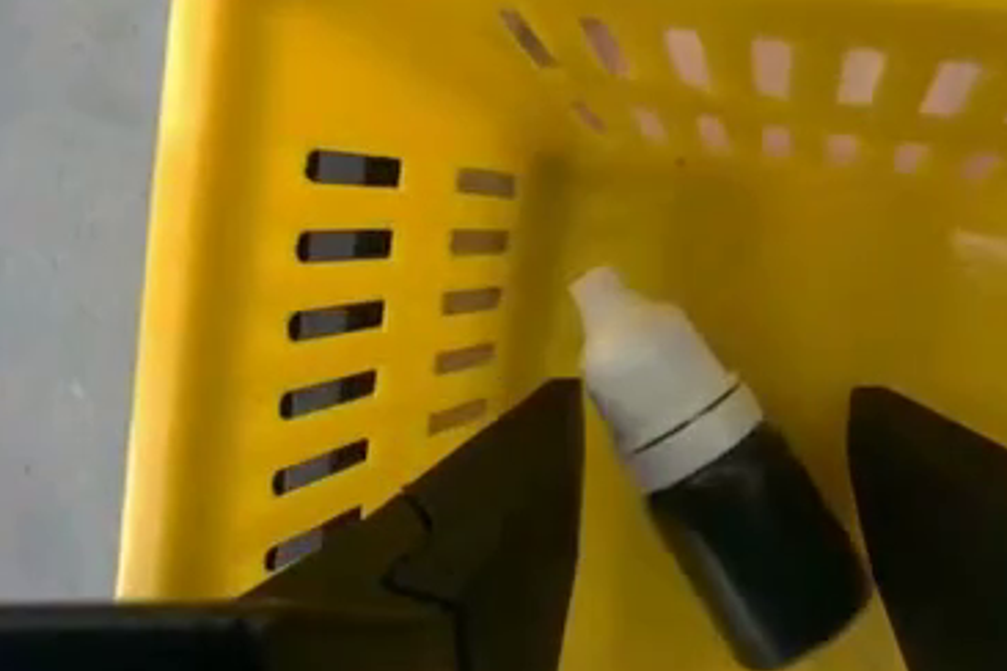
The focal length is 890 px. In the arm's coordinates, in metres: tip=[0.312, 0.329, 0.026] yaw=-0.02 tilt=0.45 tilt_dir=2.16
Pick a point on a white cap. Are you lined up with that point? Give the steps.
White cap: at (664, 383)
Going straight down, the gripper lands at: (720, 419)
Error right in the image ≈ -0.002 m
Error up in the image ≈ 0.006 m
Image right, in the arm's axes = (cos(yaw), sin(yaw)) = (cos(-0.02), sin(-0.02)) = (1.000, -0.020)
Image up, in the arm's axes = (-sin(yaw), cos(yaw)) = (0.020, 1.000)
Move = error right · image right + error up · image up = -0.002 · (1.000, -0.020) + 0.006 · (0.020, 1.000) = (-0.002, 0.006) m
Target = tip + move = (0.312, 0.329) + (-0.002, 0.006) = (0.310, 0.335) m
Distance to move = √((-0.002)² + 0.006²) = 0.006 m
Lined up (within 0.02 m)? 0.006 < 0.02, so yes
